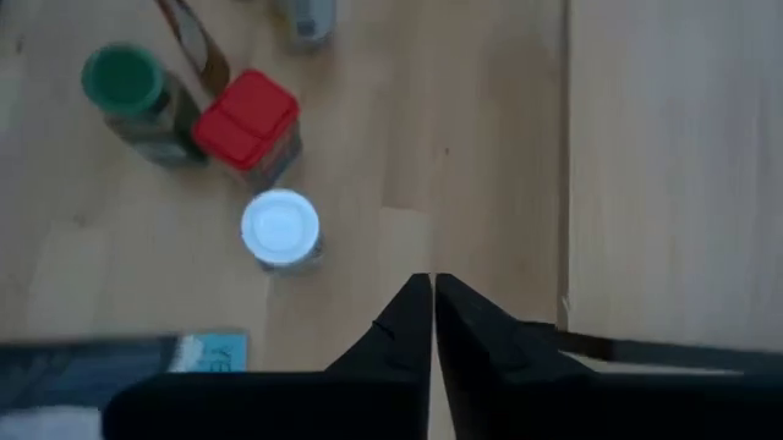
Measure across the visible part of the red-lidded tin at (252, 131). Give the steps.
Actual size ≈ 6.3 cm
Opposite edges: (226, 163), (286, 92)
Size in the image = √((286 - 226)² + (163 - 92)²) = 93 px
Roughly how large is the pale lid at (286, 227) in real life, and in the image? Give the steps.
Actual size ≈ 4.4 cm
Opposite edges: (241, 227), (318, 227)
Size in the image = 318 - 241 = 77 px
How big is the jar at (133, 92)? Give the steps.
Actual size ≈ 10.7 cm
Opposite edges: (94, 53), (204, 163)
Size in the image = √((204 - 94)² + (163 - 53)²) = 156 px
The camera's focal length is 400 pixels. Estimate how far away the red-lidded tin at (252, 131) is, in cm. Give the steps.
Depth = focal length · actual size / size in the image = 400 · 6.3 / 93 = 27.1 cm
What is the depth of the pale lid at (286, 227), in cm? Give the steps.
Depth = focal length · actual size / size in the image = 400 · 4.4 / 77 = 22.9 cm
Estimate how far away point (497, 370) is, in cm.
5.9
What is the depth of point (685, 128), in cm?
25.3
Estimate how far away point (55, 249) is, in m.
0.30
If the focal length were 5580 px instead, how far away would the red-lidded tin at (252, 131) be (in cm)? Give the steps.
Depth = focal length · actual size / size in the image = 5580 · 6.3 / 93 = 378.0 cm
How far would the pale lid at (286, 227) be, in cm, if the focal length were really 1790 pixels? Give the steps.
Depth = focal length · actual size / size in the image = 1790 · 4.4 / 77 = 102.3 cm
